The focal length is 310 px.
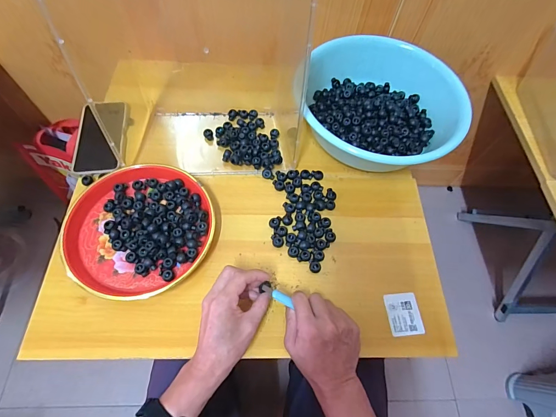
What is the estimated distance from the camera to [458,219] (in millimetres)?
1077

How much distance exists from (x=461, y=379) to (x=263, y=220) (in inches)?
34.74

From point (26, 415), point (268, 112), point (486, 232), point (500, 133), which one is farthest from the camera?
point (486, 232)

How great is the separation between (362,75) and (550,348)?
0.946 m

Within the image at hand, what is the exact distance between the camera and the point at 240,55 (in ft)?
2.158

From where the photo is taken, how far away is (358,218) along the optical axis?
1.734 feet

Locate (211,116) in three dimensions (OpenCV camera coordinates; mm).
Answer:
(-132, -182, 612)

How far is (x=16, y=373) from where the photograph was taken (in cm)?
80.6

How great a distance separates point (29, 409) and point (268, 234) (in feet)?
2.650

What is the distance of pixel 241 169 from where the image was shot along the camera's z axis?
55.9 centimetres

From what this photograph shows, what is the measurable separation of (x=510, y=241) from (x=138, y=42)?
47.02 inches

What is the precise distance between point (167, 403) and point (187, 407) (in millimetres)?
25

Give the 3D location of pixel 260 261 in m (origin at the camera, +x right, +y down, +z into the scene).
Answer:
(-0.027, 0.083, 0.485)

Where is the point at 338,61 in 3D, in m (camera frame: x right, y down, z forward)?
(0.118, -0.289, 0.612)

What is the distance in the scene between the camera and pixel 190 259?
467mm

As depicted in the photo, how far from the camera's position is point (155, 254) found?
461mm

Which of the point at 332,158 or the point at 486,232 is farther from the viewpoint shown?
the point at 486,232

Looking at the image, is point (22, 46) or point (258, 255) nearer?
point (258, 255)

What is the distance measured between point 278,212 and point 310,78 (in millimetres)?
272

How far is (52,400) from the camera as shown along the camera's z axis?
2.569 feet

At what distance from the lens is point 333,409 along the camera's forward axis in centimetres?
37.7

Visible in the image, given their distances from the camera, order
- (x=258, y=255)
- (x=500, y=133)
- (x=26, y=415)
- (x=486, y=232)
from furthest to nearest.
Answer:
(x=486, y=232)
(x=500, y=133)
(x=26, y=415)
(x=258, y=255)
